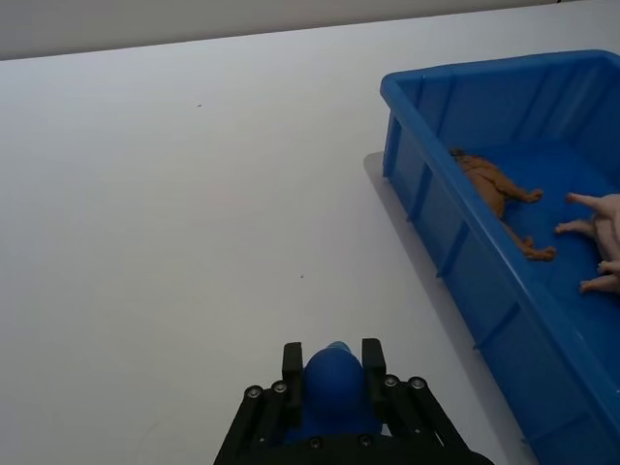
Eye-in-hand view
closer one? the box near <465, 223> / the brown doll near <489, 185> The box
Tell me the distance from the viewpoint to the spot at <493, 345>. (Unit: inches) 7.4 in
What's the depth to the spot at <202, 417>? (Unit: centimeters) 18.1 cm
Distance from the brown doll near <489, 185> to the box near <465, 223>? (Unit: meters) 0.061 m
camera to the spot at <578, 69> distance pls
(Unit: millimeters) 267 mm
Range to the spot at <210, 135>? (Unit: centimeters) 30.9 cm
